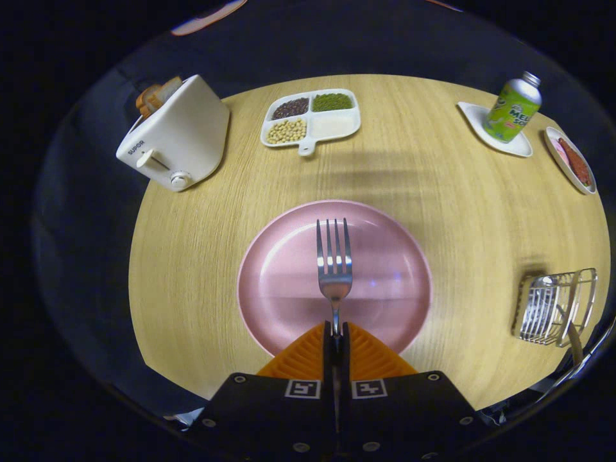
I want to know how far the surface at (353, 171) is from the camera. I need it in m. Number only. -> 0.266
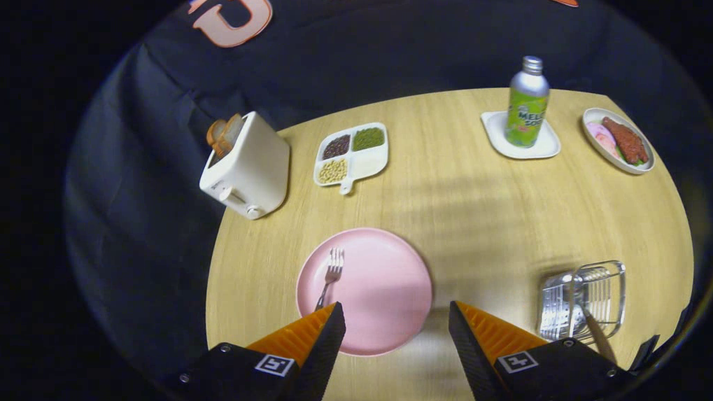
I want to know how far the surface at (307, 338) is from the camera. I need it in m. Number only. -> 0.095
